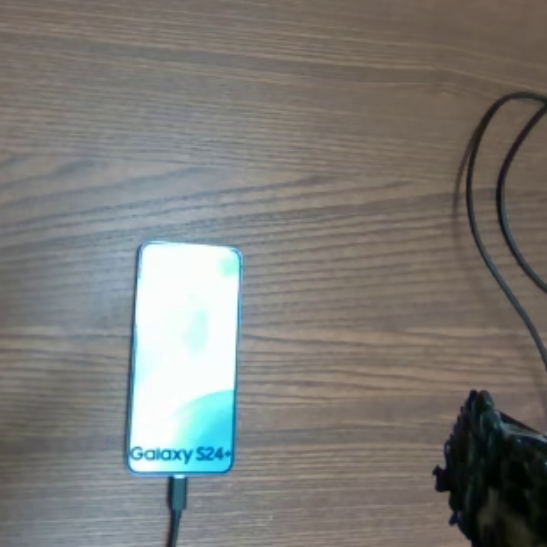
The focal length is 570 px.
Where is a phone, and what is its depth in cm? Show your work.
Location: (190, 273)
Edges: (179, 473), (189, 245)
Apparent size = √((189 − 179)² + (473 − 245)²) = 228 px
Physical size ≈ 15.7 cm
Distance = focal length × physical size / apparent size = 570 × 15.7 / 228 = 39.2 cm
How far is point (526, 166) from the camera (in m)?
0.503
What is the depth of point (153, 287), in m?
0.405
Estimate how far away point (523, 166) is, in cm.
50.2
